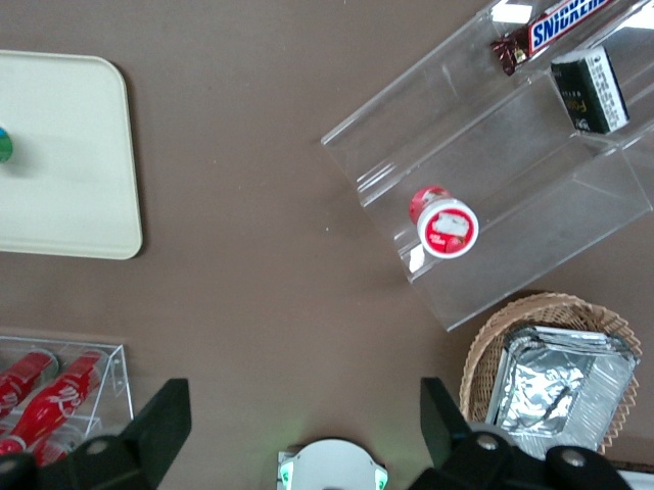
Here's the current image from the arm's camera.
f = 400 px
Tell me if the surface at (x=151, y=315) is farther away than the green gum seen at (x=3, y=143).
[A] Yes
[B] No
[A] Yes
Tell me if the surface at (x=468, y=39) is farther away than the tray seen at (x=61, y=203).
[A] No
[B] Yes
[A] No
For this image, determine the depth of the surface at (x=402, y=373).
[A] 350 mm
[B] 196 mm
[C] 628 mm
[C] 628 mm
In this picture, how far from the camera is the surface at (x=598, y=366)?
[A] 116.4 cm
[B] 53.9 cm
[B] 53.9 cm
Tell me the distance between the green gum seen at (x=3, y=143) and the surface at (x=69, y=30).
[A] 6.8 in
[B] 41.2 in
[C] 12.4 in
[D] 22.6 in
[A] 6.8 in
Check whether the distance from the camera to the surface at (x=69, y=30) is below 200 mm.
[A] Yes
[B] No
[B] No
